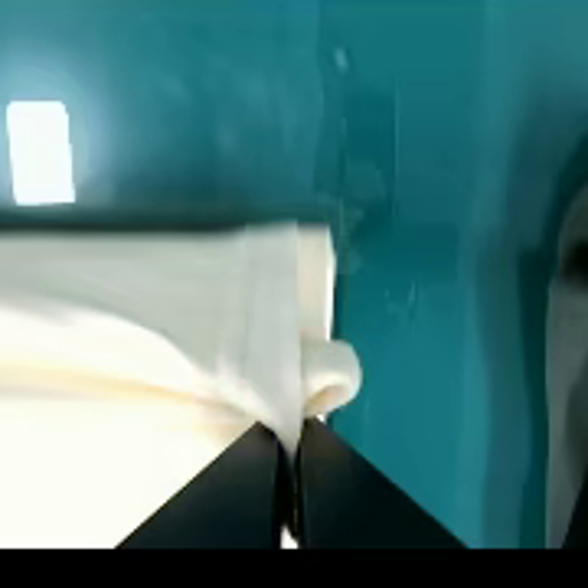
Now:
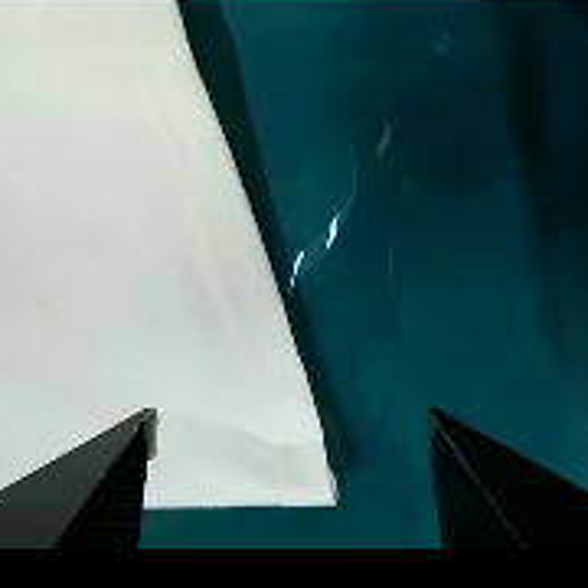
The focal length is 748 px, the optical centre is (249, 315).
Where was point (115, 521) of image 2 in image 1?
on the gripper
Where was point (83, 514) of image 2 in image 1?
on the gripper
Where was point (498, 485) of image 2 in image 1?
on the gripper
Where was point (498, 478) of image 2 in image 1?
on the gripper
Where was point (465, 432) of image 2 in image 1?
on the gripper
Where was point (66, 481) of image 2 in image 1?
on the gripper
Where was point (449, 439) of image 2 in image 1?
on the gripper
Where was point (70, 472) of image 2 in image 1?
on the gripper
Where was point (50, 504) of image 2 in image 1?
on the gripper
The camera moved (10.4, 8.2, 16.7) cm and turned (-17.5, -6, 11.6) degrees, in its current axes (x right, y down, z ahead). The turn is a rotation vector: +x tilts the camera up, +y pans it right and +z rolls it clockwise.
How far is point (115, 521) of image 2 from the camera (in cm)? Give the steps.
In image 1: it moves with the camera, so can't triangulate
Depth by eye ≈ 14.2 cm
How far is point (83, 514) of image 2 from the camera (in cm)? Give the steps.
In image 1: it moves with the camera, so can't triangulate
Depth by eye ≈ 12.6 cm
